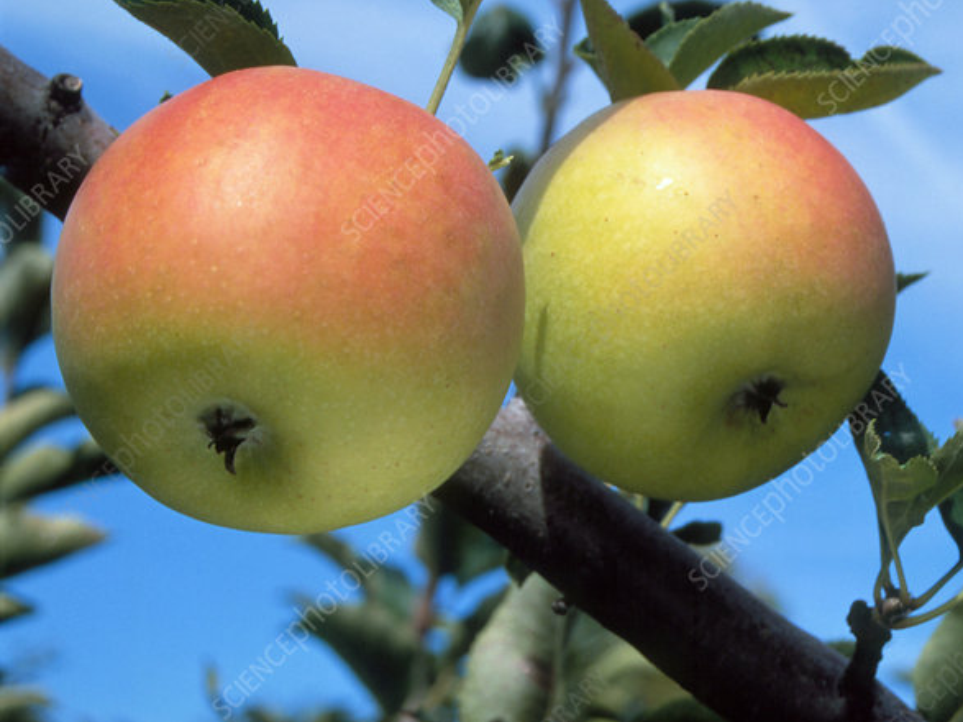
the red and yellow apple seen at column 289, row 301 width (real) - 7.5 centimeters.
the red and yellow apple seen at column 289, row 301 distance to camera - 27.6 centimeters.
